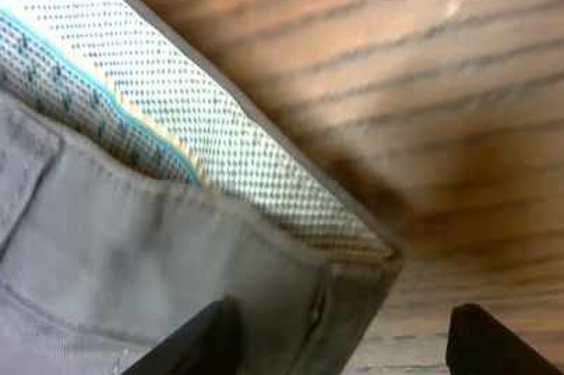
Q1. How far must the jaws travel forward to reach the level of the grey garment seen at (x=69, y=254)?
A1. 3.0 cm

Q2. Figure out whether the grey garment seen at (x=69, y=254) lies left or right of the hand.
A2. left

